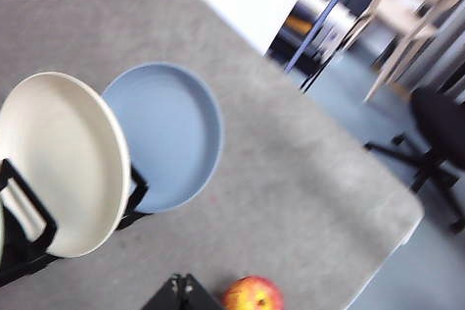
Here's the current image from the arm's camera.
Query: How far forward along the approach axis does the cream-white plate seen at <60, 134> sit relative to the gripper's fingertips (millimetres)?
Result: 381mm
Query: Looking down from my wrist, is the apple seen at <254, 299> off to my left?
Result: no
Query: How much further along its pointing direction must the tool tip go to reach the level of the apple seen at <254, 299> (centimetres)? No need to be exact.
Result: 36cm
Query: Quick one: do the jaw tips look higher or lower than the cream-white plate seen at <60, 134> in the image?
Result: lower
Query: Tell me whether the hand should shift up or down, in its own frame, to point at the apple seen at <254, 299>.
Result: down
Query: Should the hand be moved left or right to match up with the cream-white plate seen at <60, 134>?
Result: left
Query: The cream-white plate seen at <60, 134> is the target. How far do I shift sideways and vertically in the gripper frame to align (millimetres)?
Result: left by 137mm / down by 36mm
